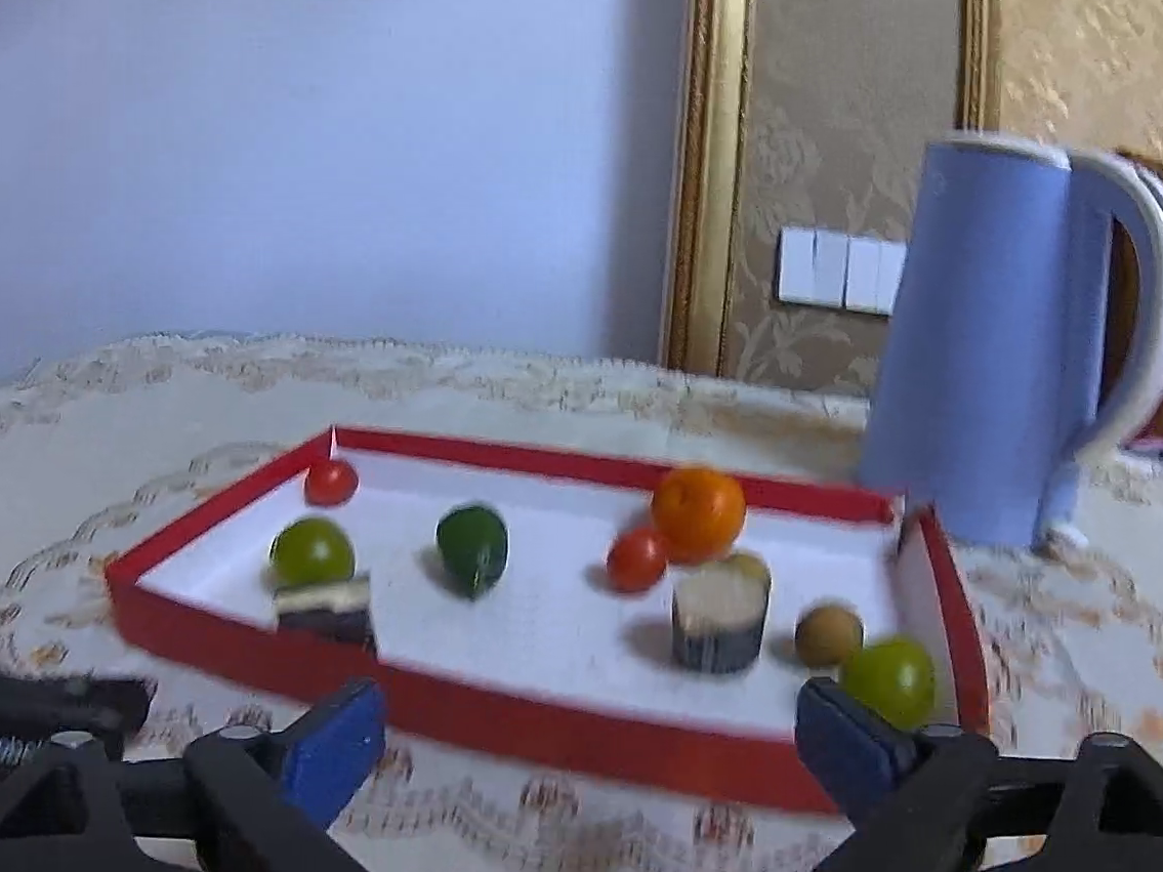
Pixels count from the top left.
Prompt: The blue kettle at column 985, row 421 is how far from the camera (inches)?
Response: Roughly 15.0in.

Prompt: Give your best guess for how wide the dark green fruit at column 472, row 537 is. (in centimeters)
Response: Roughly 2.9cm.

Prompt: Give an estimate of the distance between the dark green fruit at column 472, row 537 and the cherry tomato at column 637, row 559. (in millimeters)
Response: Roughly 70mm.

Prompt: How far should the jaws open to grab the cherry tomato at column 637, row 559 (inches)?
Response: Roughly 1.1in.

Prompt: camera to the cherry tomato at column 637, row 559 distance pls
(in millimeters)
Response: Roughly 322mm.

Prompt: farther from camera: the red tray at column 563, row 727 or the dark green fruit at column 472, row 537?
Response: The dark green fruit.

